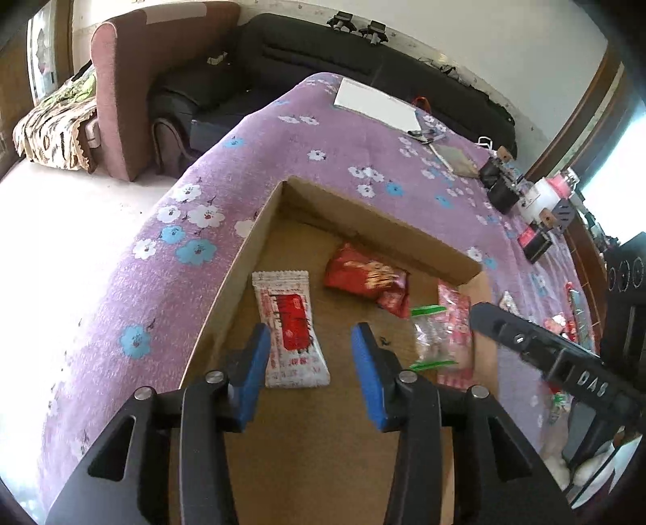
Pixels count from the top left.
what length is the red snack pack at pixel <353, 272>
In inches, please. Answer: 2.6 inches
In this picture, how far from the camera is the cardboard box? In inches, please. Answer: 4.5 inches
I'd like the distance from the camera to the red snack pack at pixel <353, 272>. In inches, please. Answer: 6.9 inches
